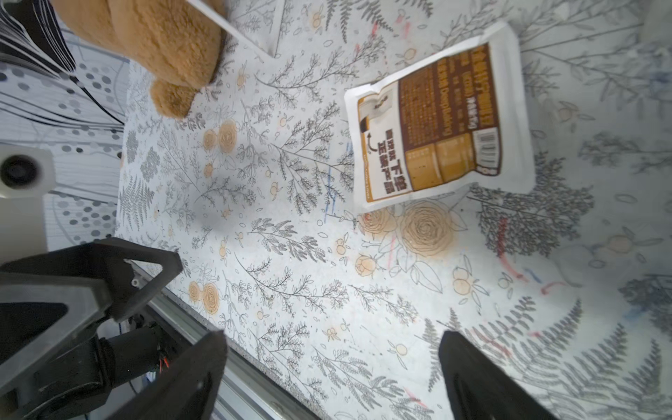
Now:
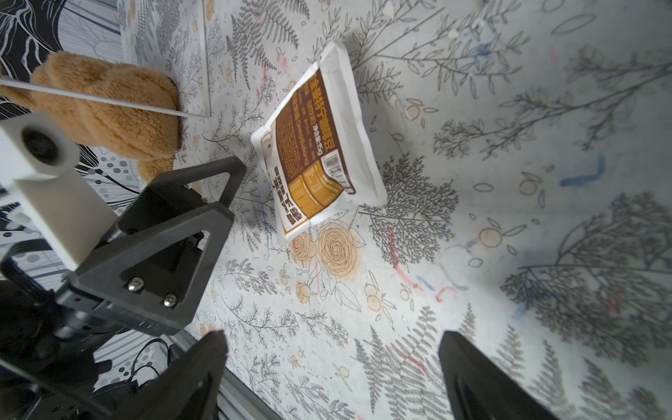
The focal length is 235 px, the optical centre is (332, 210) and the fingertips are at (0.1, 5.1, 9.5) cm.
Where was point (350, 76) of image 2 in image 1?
[517, 61]
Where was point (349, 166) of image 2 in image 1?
[506, 147]
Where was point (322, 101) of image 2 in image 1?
[486, 76]
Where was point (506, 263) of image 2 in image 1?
[632, 268]
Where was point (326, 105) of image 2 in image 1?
[490, 81]
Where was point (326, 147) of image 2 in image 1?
[482, 123]
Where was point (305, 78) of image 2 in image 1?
[461, 48]
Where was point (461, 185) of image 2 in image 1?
[601, 192]
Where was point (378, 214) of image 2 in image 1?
[492, 203]
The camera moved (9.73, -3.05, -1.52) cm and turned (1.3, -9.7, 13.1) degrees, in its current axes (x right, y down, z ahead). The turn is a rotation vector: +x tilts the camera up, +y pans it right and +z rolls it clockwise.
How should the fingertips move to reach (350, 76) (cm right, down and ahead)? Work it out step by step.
Same point in image 1: (517, 61)
Lens distortion: small
With the camera's turn undone = (517, 61) rotated by (-1.3, 9.7, -13.1) degrees = (541, -1)
Shift in x = 541 - 350 = 191 px
Pixels from centre = 541 - 332 = 209 px
Depth = (focal length * move right - pixels from centre * move ahead) / shift = (235 * 9.73 - 209 * (-1.52)) / 191 = (2286.55 - (-317.68)) / 191 = 2604.23 / 191 = 13.6 cm
Right of the camera: about 1.1 cm
Down from the camera: about -7.1 cm
From the fingertips = (right, down, depth) - fingertips = (1.1, -7.1, 13.6) - (0.1, 5.1, 9.5) = (1.0, -12.2, 4.1) cm
Would the fingertips close on that exact spot? no
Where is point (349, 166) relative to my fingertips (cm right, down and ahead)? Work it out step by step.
Same point in image 1: (506, 147)
Lens distortion: small
With the camera's turn undone = (506, 147) rotated by (-1.3, 9.7, -13.1) degrees = (552, 95)
Shift in x = 552 - 349 = 203 px
Pixels from centre = 552 - 332 = 220 px
Depth = (focal length * move right - pixels from centre * move ahead) / shift = (235 * 9.73 - 220 * (-1.52)) / 203 = (2286.55 - (-334.4)) / 203 = 2620.95 / 203 = 12.9 cm
Right of the camera: about 0.9 cm
Down from the camera: about -2.2 cm
From the fingertips = (right, down, depth) - fingertips = (0.9, -2.2, 12.9) - (0.1, 5.1, 9.5) = (0.8, -7.3, 3.4) cm
Would the fingertips close on that exact spot? no
